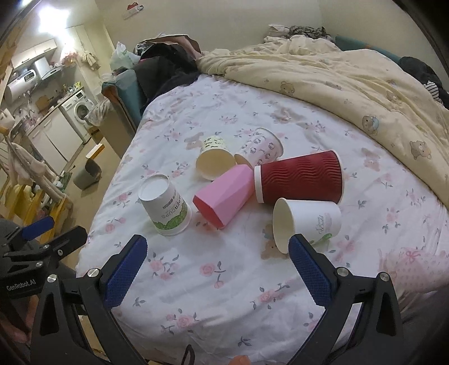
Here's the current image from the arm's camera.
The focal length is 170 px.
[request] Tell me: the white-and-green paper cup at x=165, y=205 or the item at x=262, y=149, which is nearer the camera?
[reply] the white-and-green paper cup
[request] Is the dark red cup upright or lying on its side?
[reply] Lying on its side
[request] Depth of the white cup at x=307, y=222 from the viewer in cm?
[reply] approximately 17.3 centimeters
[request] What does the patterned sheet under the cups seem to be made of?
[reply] Fabric
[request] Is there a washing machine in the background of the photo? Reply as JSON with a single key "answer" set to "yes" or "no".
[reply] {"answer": "yes"}
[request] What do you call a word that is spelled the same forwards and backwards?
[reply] It is called a palindrome.
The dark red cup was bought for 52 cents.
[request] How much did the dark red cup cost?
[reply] 52 cents
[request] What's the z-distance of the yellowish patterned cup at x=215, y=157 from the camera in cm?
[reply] approximately 29.8 centimeters
